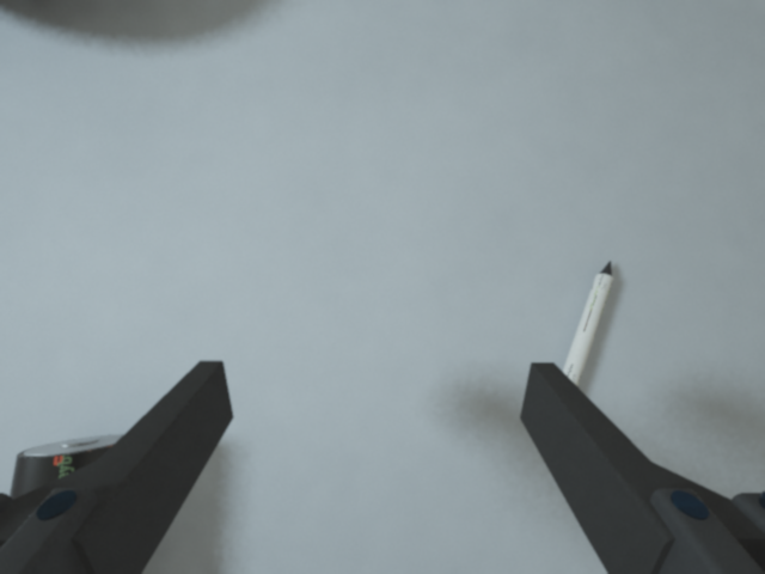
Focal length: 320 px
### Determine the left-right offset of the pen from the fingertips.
4.1 inches to the right

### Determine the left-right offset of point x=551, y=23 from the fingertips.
4.5 inches to the right

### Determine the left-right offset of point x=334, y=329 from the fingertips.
0.9 inches to the left

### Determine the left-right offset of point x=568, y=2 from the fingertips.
5.0 inches to the right

